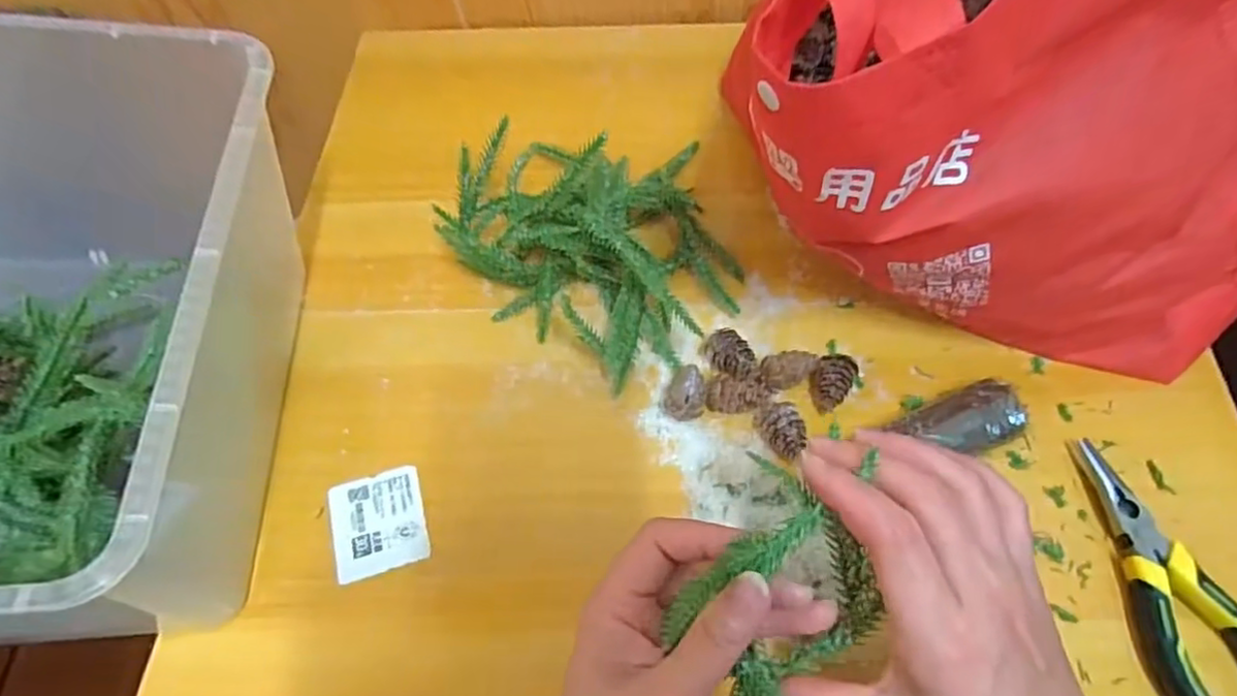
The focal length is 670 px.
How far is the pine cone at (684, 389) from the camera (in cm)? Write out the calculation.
Opposite edges: (685, 363), (685, 421)
Actual span ≈ 3.3 cm
Apparent span = 421 - 363 = 58 px
Depth = focal length · actual span / apparent span = 670 · 3.3 / 58 = 38.1 cm
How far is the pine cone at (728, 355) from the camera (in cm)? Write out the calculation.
Opposite edges: (711, 332), (746, 376)
Actual span ≈ 3.3 cm
Apparent span = √((746 - 711)² + (376 - 332)²) = 56 px
Depth = focal length · actual span / apparent span = 670 · 3.3 / 56 = 39.5 cm
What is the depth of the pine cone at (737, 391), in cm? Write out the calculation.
Opposite edges: (706, 399), (778, 393)
Actual span ≈ 4.2 cm
Apparent span = √((778 - 706)² + (399 - 393)²) = 72 px
Depth = focal length · actual span / apparent span = 670 · 4.2 / 72 = 39.1 cm
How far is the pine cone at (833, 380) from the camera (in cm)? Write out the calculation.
Opposite edges: (832, 353), (832, 411)
Actual span ≈ 3.4 cm
Apparent span = 411 - 353 = 58 px
Depth = focal length · actual span / apparent span = 670 · 3.4 / 58 = 39.3 cm
